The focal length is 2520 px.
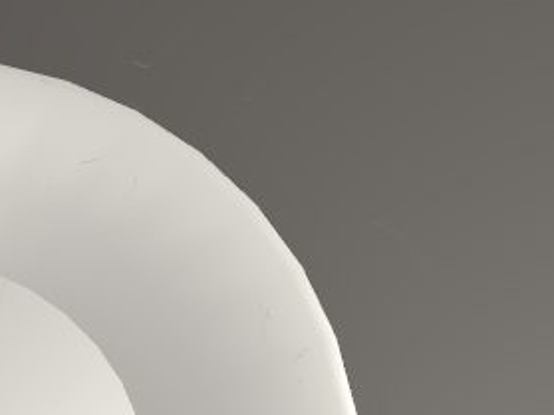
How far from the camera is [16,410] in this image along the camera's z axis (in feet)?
1.681

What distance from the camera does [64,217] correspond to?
0.525 metres

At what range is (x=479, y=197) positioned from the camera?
21.10 inches

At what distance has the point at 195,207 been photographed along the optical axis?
1.708 feet

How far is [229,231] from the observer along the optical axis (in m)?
0.517

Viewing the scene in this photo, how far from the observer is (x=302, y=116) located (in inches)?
21.52

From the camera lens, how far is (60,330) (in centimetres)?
52.0
